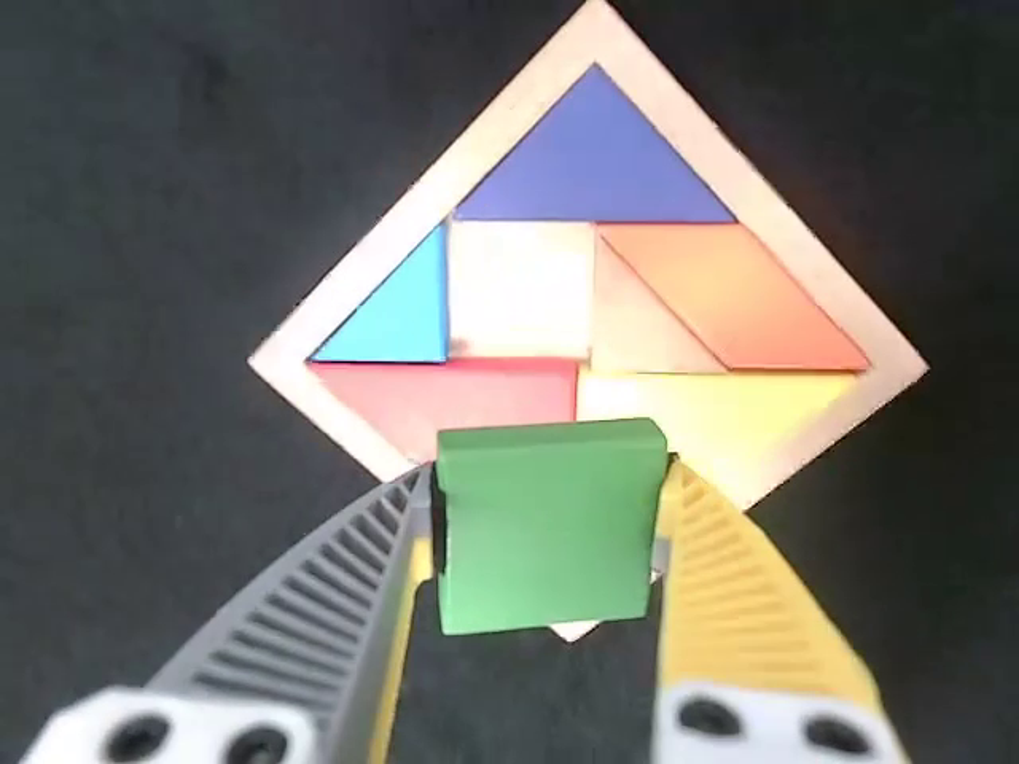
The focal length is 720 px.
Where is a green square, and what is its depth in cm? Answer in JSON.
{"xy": [550, 502], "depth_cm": 11.7}
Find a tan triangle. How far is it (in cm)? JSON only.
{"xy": [639, 335], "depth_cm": 17.9}
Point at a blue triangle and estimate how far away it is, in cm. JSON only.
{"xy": [402, 325], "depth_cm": 18.1}
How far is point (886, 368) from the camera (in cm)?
17.7
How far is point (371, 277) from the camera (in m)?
0.179
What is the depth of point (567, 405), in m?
0.184
